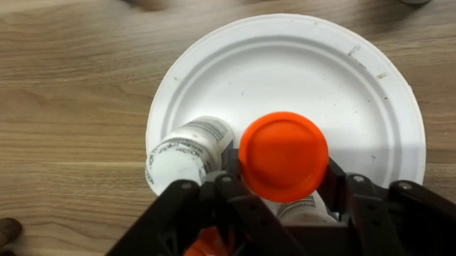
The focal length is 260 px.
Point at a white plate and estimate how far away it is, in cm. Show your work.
Position in the image: (279, 62)
Edges: (165, 75), (419, 111)
Apparent span = sqrt((419 - 165)^2 + (111 - 75)^2) = 257 px
Actual span ≈ 19.1 cm
Depth = focal length * actual span / apparent span = 260 * 19.1 / 257 = 19.3 cm
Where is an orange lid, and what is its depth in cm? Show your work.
Position in the image: (284, 157)
Edges: (278, 112), (288, 201)
Apparent span = sqrt((288 - 278)^2 + (201 - 112)^2) = 90 px
Actual span ≈ 5.0 cm
Depth = focal length * actual span / apparent span = 260 * 5.0 / 90 = 14.4 cm
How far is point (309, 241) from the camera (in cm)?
8.8
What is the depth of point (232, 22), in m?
0.195
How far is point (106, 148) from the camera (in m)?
0.262
